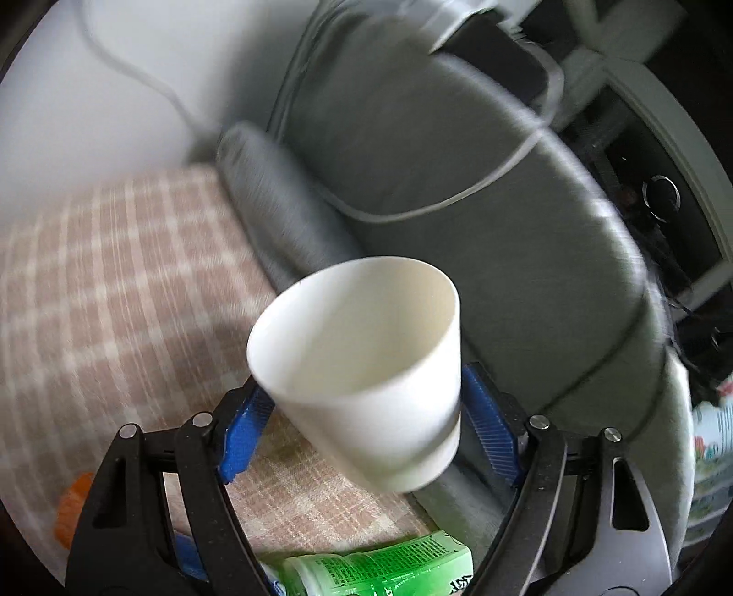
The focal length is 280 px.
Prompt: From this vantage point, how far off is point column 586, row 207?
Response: The camera is 3.2 inches from point column 586, row 207.

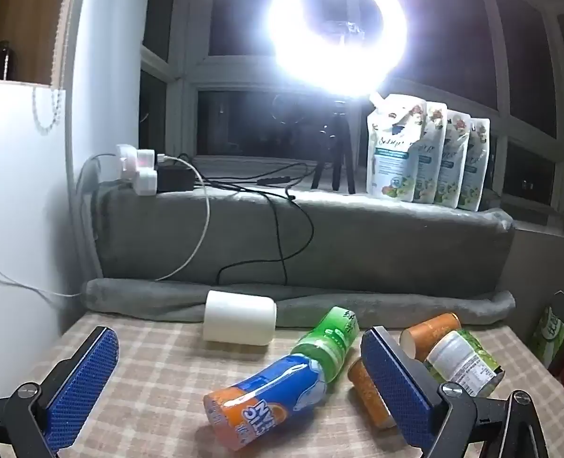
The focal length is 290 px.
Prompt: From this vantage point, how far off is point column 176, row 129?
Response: The camera is 41.4 inches from point column 176, row 129.

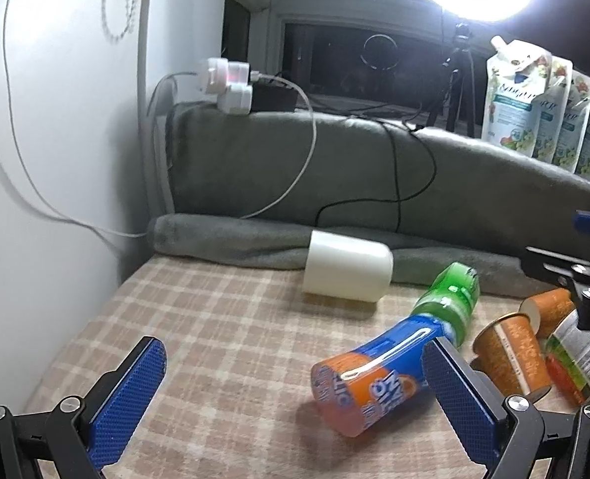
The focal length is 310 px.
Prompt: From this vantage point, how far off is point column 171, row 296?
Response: The camera is 13.2 inches from point column 171, row 296.

